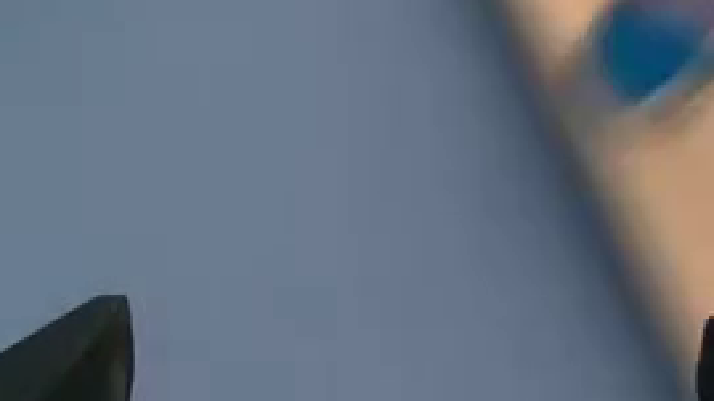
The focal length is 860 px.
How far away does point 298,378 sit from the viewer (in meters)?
0.300

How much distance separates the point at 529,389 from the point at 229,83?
0.169 m

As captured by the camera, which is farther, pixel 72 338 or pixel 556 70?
pixel 556 70

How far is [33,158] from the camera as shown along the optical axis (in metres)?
0.326

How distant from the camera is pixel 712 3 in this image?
0.241 meters

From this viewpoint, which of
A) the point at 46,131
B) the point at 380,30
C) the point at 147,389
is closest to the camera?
the point at 147,389

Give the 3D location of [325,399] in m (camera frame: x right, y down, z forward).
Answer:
(-0.011, 0.069, 0.298)

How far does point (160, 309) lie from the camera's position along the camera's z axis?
0.305 m

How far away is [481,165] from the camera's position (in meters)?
0.354

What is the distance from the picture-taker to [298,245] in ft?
1.067

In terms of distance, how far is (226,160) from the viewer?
0.337 meters

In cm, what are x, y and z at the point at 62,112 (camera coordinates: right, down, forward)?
(-11.6, -3.4, 33.6)

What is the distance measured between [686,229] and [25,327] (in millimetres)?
233

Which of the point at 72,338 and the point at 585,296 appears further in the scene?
the point at 585,296

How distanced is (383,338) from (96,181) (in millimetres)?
123

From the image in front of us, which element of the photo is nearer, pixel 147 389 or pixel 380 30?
pixel 147 389

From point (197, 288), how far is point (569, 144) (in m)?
0.166

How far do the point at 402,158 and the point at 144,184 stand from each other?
0.102m

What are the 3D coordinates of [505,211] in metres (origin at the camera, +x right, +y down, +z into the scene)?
(0.059, 0.004, 0.345)

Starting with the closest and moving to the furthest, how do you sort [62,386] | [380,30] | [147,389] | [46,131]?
[62,386] → [147,389] → [46,131] → [380,30]

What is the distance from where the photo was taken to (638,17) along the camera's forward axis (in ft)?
0.872

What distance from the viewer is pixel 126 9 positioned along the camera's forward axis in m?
0.364

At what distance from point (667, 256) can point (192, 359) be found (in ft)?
0.551
